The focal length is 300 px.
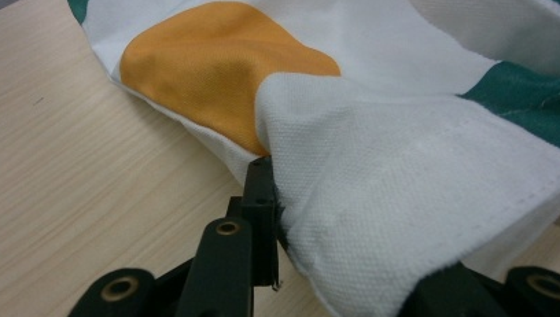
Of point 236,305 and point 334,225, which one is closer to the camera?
point 236,305

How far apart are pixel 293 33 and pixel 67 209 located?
0.183 meters

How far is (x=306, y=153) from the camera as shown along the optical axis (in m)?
0.092

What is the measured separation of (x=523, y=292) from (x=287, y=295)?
0.092m

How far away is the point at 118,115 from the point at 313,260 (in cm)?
18.9

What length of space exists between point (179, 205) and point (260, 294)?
0.066m

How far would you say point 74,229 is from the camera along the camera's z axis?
166 millimetres

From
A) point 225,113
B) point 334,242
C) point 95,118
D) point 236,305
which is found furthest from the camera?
point 95,118

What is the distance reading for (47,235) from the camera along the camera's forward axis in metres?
0.167

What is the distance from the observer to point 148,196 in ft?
0.555

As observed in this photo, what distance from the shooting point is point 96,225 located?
0.542ft

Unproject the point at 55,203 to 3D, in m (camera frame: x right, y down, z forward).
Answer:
(-0.137, 0.028, 0.178)

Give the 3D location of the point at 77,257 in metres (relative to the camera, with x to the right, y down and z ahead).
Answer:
(-0.108, 0.053, 0.157)

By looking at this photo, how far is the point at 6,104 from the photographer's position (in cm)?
23.6

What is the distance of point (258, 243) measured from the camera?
82mm

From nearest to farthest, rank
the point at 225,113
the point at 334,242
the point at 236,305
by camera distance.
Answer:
the point at 236,305, the point at 334,242, the point at 225,113

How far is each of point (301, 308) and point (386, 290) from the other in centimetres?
7.8

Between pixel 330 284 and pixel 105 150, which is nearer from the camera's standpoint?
pixel 330 284

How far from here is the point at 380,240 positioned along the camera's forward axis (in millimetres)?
66

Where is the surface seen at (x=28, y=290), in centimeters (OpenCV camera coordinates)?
(-13.1, 6.8, 15.1)

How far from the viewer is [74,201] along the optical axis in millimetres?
176

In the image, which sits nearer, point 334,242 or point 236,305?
point 236,305

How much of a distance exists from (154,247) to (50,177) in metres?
0.097
